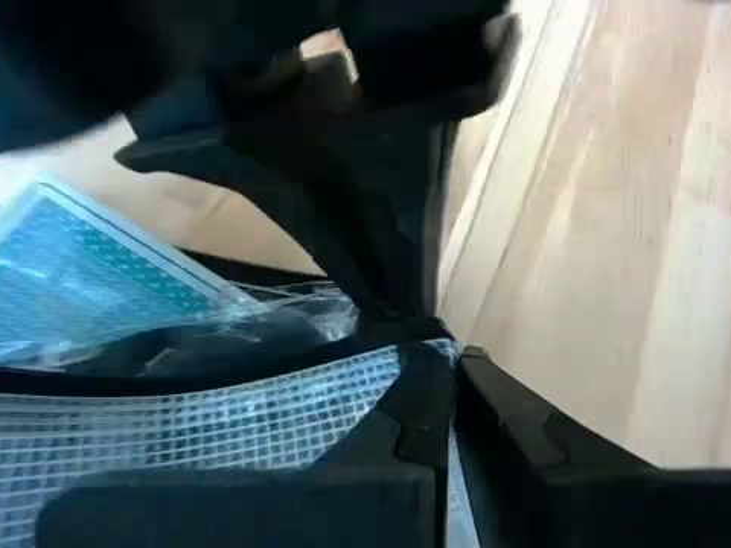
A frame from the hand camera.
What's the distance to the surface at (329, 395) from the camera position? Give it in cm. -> About 16.2 cm
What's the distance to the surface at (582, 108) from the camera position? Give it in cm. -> About 22.5 cm
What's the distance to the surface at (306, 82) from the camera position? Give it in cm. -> About 9.4 cm
